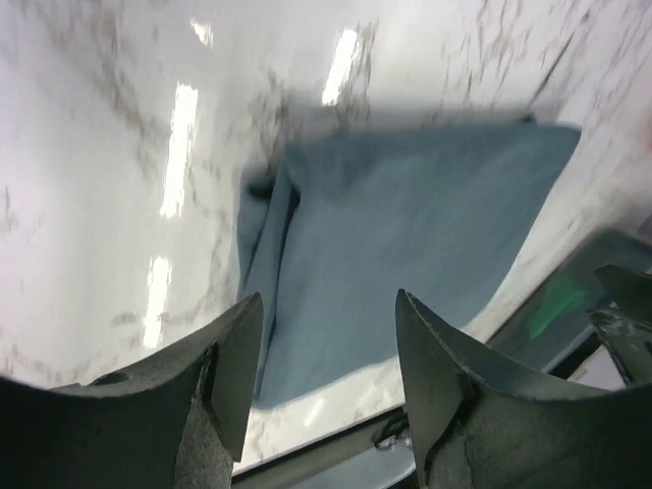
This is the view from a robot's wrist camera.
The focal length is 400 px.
Input: how far is point (542, 278) from point (96, 292) in real life
Give it in metres.
Output: 0.558 m.
Input: How far away from the viewer does point (195, 251) sit (metres)?
Output: 0.208 m.
Input: Which is closest to the camera between point (96, 292) and point (542, 278)?
Output: Point (96, 292).
Input: distance from camera to point (318, 465) (metres)?
Output: 0.627 m.
Input: What distance separates point (394, 46) from the camera (metres)?
Output: 0.184 m.
Input: Tell me the distance between the camera and point (302, 183). Give it in metres.
Output: 0.175 m.
